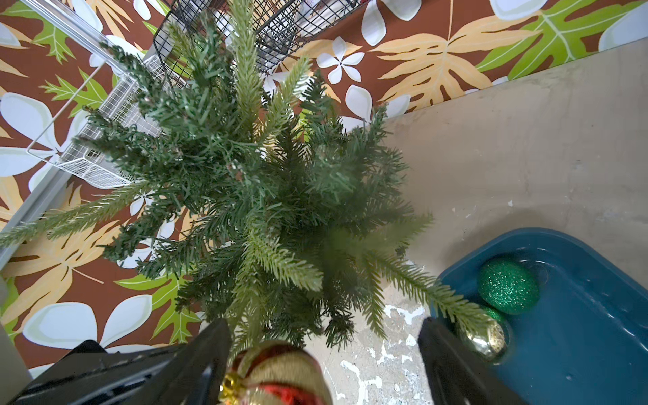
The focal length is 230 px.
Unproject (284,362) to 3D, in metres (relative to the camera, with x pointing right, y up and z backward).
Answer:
(-0.019, -0.076, -0.115)

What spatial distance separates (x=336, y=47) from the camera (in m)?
0.446

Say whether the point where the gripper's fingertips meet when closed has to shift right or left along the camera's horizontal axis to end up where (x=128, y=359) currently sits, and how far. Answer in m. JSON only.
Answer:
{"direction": "left", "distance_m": 0.100}

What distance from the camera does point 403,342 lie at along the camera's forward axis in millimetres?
332

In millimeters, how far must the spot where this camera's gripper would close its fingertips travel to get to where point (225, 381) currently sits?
62

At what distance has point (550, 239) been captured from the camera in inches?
9.58

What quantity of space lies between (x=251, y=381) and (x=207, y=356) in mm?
43

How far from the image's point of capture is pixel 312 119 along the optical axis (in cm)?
20.1

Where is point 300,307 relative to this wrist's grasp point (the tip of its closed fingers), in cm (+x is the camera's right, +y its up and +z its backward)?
(-2.1, -4.1, -11.6)

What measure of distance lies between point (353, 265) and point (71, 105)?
0.701 meters

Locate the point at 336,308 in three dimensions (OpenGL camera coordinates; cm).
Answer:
(1.3, -9.5, -21.7)

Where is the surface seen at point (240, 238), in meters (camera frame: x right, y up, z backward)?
(-0.074, -0.031, -0.205)

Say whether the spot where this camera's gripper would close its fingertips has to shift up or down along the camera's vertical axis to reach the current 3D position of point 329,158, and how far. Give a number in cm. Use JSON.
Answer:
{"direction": "up", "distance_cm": 7.4}

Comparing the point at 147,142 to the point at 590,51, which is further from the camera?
the point at 590,51

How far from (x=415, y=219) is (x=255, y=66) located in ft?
0.565

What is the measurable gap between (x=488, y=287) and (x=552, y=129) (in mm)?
254

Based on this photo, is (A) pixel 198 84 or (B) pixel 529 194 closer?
(A) pixel 198 84

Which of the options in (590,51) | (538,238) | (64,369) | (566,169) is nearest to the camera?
(64,369)

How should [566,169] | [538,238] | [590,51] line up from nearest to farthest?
1. [538,238]
2. [566,169]
3. [590,51]

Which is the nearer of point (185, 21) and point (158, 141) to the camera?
point (158, 141)

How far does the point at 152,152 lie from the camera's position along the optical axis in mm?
132

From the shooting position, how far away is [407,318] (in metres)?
0.341

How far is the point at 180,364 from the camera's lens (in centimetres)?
6.9

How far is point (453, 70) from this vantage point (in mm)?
432

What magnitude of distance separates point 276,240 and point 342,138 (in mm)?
111

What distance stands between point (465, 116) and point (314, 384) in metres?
0.478

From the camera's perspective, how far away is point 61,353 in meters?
0.466
